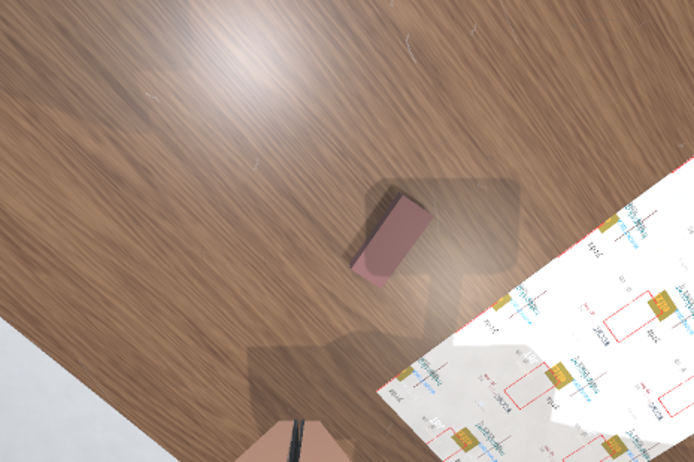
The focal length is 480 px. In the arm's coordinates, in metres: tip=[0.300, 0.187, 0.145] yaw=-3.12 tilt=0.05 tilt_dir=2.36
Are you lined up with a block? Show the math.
Block: at (390, 240)
Spot straight below the gripper: (306, 257)
Error right in the image ≈ 0.056 m
Error up in the image ≈ 0.015 m
Image right, in the arm's axes = (cos(yaw), sin(yaw)) = (cos(-3.12), sin(-3.12)) = (-1.000, -0.022)
Image up, in the arm's axes = (-sin(yaw), cos(yaw)) = (0.022, -1.000)
Move = error right × image right + error up × image up = 0.056 × (-1.000, -0.022) + 0.015 × (0.022, -1.000) = (-0.056, -0.016) m
New position = tip + move = (0.300, 0.187) + (-0.056, -0.016) = (0.244, 0.171) m
Length of the move = √((-0.056)² + (-0.016)²) = 0.058 m
Lined up (within 0.02 m)? 0.058 ≥ 0.02, so no
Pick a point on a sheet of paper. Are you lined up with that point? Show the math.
Sheet of paper: at (612, 347)
Spot straight below the gripper: (306, 257)
Error right in the image ≈ 0.236 m
Error up in the image ≈ -0.076 m
Image right, in the arm's axes = (cos(yaw), sin(yaw)) = (cos(-3.12), sin(-3.12)) = (-1.000, -0.022)
Image up, in the arm's axes = (-sin(yaw), cos(yaw)) = (0.022, -1.000)
Move = error right × image right + error up × image up = 0.236 × (-1.000, -0.022) + (-0.076) × (0.022, -1.000) = (-0.238, 0.071) m
New position = tip + move = (0.300, 0.187) + (-0.238, 0.071) = (0.062, 0.258) m
Length of the move = √((-0.238)² + 0.071²) = 0.248 m
Lined up (within 0.02 m)? 0.248 ≥ 0.02, so no
